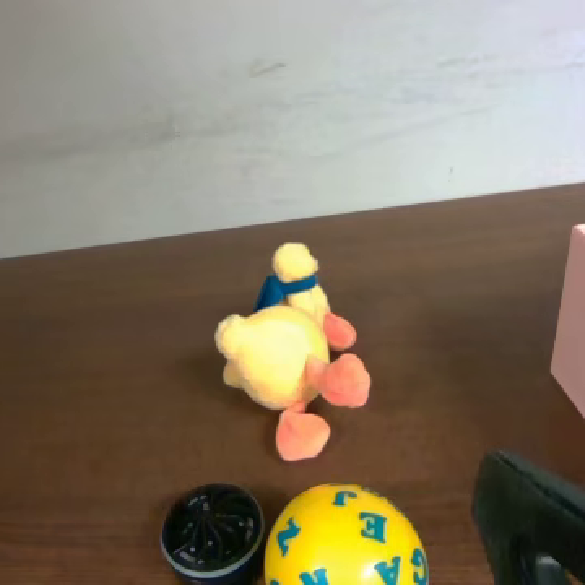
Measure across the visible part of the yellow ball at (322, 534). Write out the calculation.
Actual span ≈ 6.0 cm
Opposite edges: (270, 534), (416, 534)
Span in pixels = 416 - 270 = 146 px
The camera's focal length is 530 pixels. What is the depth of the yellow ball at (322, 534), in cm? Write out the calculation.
Depth = focal length × actual span / span in pixels = 530 × 6.0 / 146 = 21.8 cm
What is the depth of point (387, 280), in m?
0.472
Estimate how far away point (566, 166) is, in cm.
56.5
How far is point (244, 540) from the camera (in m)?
0.247
